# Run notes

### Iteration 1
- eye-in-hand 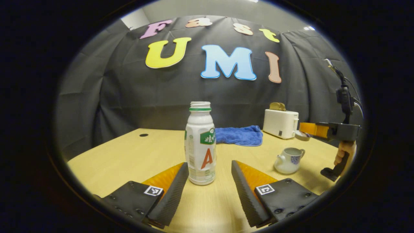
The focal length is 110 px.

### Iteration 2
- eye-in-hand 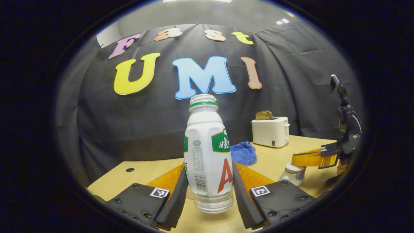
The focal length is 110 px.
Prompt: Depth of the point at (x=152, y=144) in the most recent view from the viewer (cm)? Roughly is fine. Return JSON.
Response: {"value_cm": 52}

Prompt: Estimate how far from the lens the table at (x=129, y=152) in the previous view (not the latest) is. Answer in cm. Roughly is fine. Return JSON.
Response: {"value_cm": 32}

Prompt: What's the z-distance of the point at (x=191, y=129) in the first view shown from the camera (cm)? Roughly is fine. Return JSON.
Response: {"value_cm": 18}

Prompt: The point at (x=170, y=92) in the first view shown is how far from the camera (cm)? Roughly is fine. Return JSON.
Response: {"value_cm": 62}

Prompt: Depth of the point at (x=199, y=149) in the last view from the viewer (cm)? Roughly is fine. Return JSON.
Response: {"value_cm": 10}

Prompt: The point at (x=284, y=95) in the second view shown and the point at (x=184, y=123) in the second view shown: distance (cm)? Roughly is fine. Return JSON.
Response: {"value_cm": 88}

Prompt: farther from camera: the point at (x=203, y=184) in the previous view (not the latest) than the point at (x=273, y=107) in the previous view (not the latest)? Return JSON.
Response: {"value": false}

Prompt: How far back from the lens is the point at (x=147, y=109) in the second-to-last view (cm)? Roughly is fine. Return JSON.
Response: {"value_cm": 63}

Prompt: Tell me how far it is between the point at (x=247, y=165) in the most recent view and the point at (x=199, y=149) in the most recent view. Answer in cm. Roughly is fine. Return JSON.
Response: {"value_cm": 34}

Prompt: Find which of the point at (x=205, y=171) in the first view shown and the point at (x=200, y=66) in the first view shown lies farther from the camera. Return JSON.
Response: {"value": "point at (x=200, y=66) in the first view shown"}

